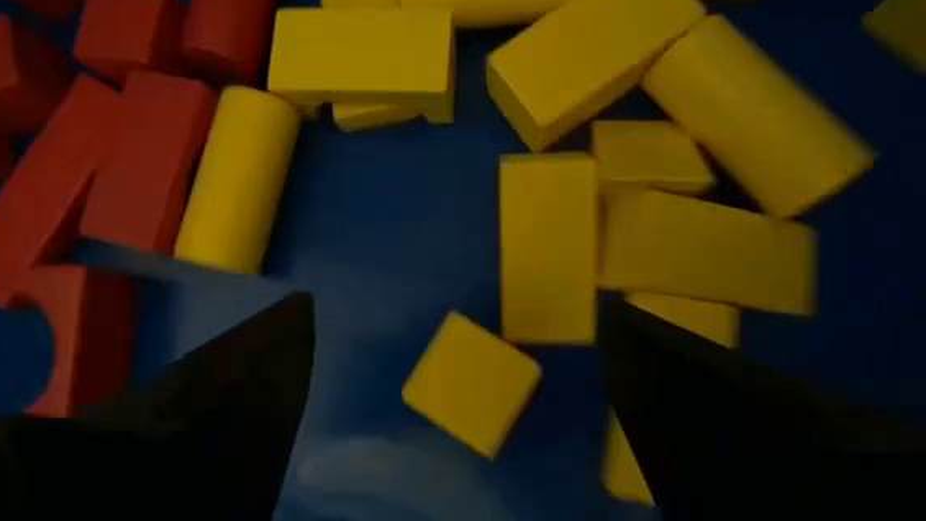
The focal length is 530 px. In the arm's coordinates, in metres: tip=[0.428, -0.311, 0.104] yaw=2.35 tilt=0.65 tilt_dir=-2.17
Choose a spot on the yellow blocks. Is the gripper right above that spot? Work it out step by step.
Yellow blocks: at (566, 128)
Going straight down, the gripper lands at: (465, 336)
Gap right in the image ~ 0.034 m
Gap up in the image ~ 0.067 m
Image right, in the arm's axes = (cos(yaw), sin(yaw)) = (cos(2.35), sin(2.35)) = (-0.703, 0.711)
Image up, in the arm's axes = (-sin(yaw), cos(yaw)) = (-0.711, -0.703)
Move = gap right * image right + gap up * image up = 0.034 * (-0.703, 0.711) + 0.067 * (-0.711, -0.703) = (-0.072, -0.023) m
Target = tip + move = (0.428, -0.311) + (-0.072, -0.023) = (0.356, -0.334) m
Distance to move = sqrt((-0.072)**2 + (-0.023)**2) = 0.076 m
Lined up (within 0.02 m)? 0.076 >= 0.02, so no
